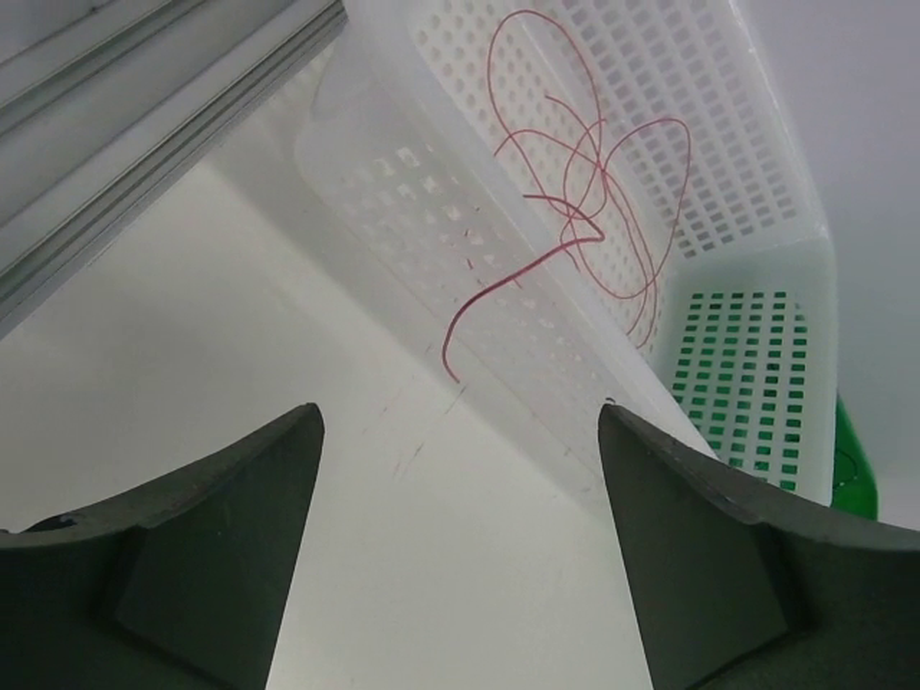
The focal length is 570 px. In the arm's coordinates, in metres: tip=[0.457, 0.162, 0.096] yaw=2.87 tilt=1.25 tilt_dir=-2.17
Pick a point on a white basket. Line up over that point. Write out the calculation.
White basket: pixel (400, 137)
Where the gripper would land: (297, 437)
Error right in the image ~ -0.019 m (measured in the arm's xy plane; from this camera angle, the point appears right of the landing spot)
Error up in the image ~ 0.077 m
Image right, in the arm's axes = (cos(yaw), sin(yaw)) = (cos(2.87), sin(2.87)) = (-0.963, 0.268)
Image up, in the arm's axes = (-sin(yaw), cos(yaw)) = (-0.268, -0.963)
Move = error right * image right + error up * image up = -0.019 * (-0.963, 0.268) + 0.077 * (-0.268, -0.963) = (-0.002, -0.079) m
New position = tip + move = (0.457, 0.162) + (-0.002, -0.079) = (0.455, 0.083) m
Length of the move = sqrt((-0.002)**2 + (-0.079)**2) = 0.079 m
Lined up already (within 0.02 m)? 0.079 >= 0.02, so no
